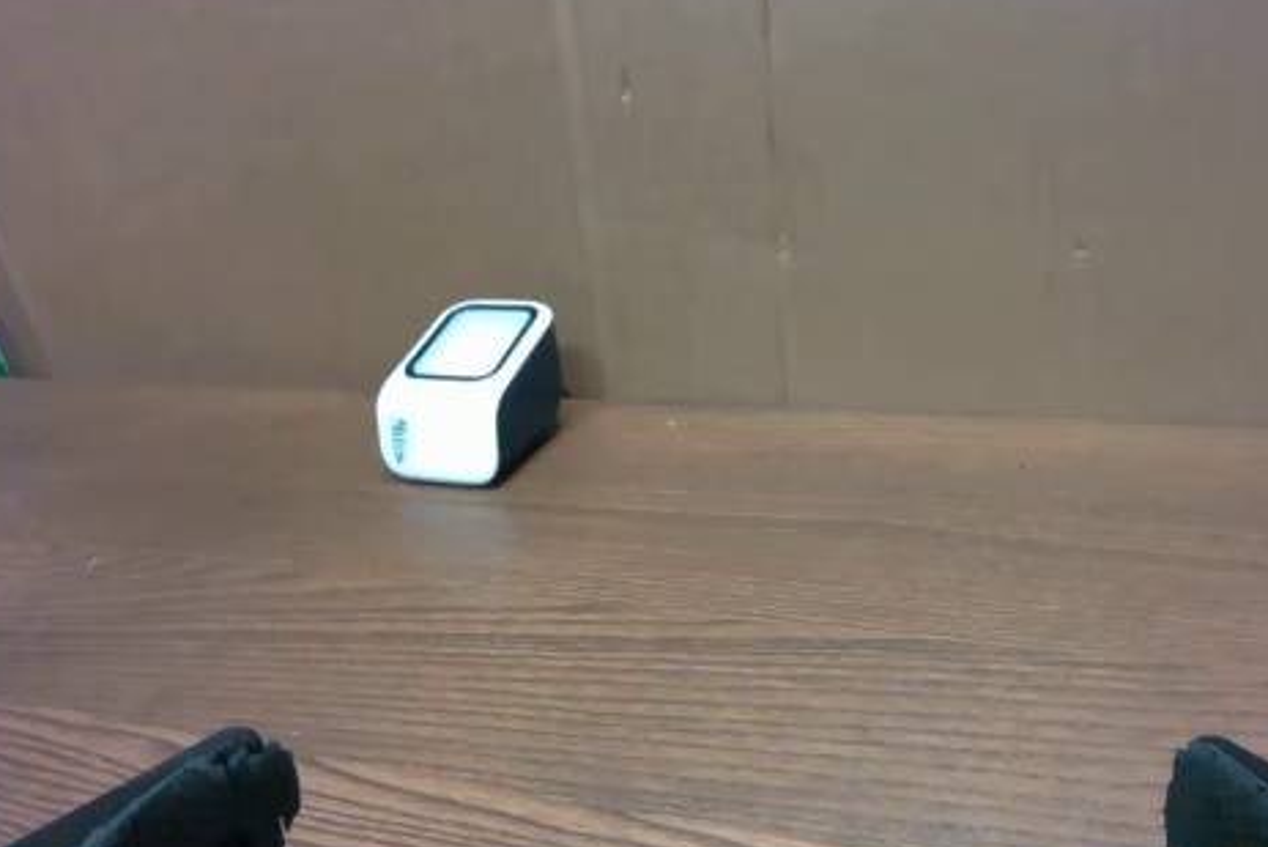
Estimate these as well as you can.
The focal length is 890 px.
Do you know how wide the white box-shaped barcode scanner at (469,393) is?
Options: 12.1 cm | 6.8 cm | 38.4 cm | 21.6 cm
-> 12.1 cm
